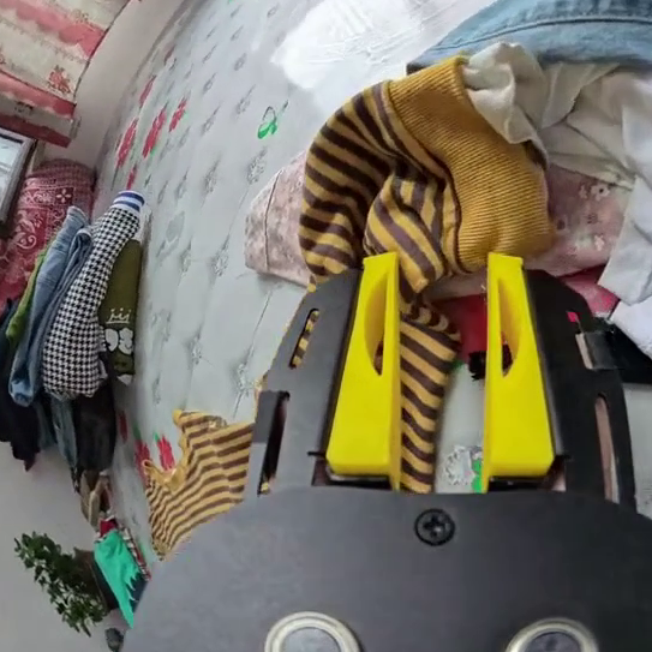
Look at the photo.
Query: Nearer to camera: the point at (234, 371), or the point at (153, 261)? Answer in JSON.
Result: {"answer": "point at (234, 371)"}
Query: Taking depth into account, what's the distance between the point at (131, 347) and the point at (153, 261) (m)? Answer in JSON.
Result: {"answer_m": 0.188}
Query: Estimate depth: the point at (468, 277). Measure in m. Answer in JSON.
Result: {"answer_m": 0.193}
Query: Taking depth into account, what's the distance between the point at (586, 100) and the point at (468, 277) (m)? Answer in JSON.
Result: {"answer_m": 0.125}
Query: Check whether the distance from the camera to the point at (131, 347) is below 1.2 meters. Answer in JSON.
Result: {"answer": true}
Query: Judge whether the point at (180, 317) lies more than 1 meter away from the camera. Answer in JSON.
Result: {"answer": false}
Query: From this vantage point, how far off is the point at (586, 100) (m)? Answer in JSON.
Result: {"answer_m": 0.104}
